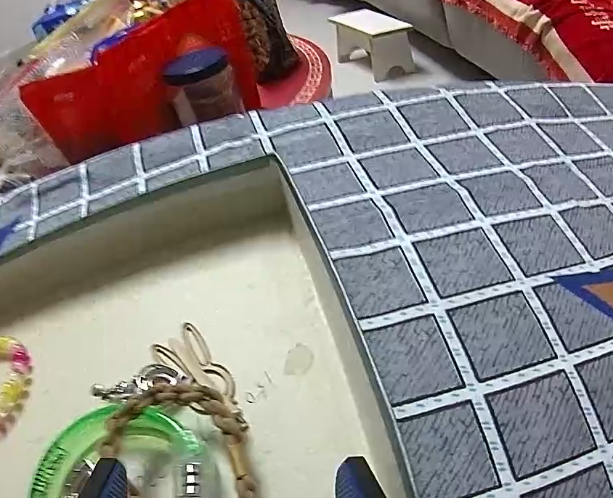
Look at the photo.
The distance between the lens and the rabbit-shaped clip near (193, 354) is 17.2 cm.
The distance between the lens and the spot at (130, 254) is 21.0 cm.
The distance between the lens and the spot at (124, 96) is 54.3 cm.
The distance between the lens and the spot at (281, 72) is 80.2 cm.
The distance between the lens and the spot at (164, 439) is 14.6 cm.
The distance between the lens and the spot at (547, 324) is 16.6 cm.
